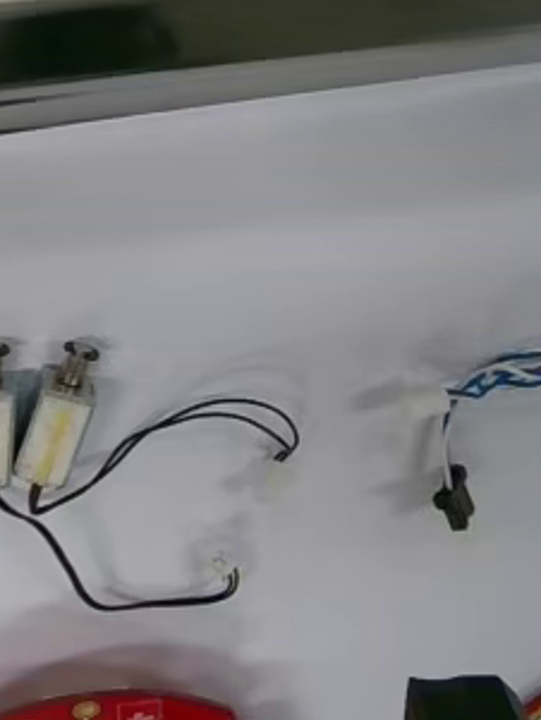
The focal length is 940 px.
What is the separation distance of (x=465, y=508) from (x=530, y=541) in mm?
29

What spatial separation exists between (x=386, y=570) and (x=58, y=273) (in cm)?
10.6

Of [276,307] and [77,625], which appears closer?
[276,307]

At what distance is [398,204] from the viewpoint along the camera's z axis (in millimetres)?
184

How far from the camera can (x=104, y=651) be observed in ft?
0.72

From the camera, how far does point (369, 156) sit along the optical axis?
178mm

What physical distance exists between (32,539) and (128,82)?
0.11 metres

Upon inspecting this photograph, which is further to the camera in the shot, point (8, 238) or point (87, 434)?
point (87, 434)

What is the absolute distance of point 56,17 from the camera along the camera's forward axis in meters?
0.13

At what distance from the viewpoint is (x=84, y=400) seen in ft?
0.59

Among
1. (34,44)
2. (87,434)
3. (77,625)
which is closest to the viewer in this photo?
(34,44)

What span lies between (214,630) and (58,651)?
0.04 metres

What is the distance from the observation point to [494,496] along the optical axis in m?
0.22

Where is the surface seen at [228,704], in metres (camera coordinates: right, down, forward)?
(-0.010, 0.082, 0.234)

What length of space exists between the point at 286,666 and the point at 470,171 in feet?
0.41

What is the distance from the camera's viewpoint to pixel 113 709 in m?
0.21

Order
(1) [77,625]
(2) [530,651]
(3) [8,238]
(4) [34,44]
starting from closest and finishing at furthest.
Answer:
(4) [34,44], (3) [8,238], (1) [77,625], (2) [530,651]

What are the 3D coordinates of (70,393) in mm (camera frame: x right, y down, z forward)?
(-39, 6, 181)

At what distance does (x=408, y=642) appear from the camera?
23.7 cm

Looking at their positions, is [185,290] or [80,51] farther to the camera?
[185,290]

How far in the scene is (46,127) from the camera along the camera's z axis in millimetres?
162

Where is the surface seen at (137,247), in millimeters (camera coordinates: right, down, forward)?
(-25, -21, 176)
